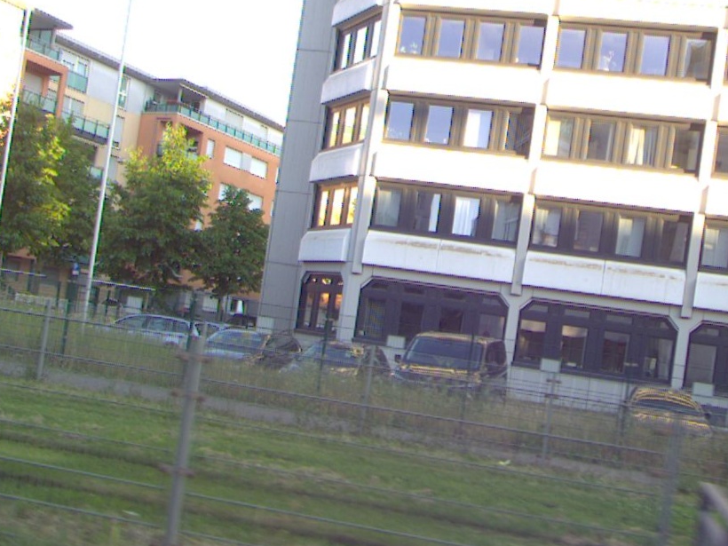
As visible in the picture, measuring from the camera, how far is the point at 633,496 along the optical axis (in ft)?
33.0

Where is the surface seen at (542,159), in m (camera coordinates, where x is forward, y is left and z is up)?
(31.54, -6.51, 3.95)

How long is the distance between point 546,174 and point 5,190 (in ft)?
60.2

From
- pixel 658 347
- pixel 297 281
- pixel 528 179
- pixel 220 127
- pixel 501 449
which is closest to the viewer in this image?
pixel 501 449

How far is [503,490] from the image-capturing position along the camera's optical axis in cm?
914

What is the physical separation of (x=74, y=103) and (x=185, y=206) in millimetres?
30179

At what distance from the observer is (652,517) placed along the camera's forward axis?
338 inches

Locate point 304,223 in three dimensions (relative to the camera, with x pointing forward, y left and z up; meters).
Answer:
(40.31, 2.55, 2.12)

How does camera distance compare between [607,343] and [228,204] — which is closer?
[607,343]

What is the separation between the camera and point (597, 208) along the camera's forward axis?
3079 cm

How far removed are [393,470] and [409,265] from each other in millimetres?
22719

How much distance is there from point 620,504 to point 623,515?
50 cm

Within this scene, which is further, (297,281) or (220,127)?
(220,127)

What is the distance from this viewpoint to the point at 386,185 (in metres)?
33.2

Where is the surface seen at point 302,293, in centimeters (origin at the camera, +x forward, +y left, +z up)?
(3679, 249, -85)

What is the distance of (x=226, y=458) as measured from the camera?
887 cm

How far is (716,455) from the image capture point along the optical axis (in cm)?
1280

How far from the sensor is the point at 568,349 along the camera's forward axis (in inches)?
1320

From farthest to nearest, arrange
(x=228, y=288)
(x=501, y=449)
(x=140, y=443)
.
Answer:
(x=228, y=288), (x=501, y=449), (x=140, y=443)

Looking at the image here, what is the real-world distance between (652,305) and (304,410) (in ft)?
66.5

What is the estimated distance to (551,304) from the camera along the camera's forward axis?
30937 mm

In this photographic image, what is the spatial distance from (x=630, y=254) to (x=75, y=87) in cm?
4482

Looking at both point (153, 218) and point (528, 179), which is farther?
point (153, 218)
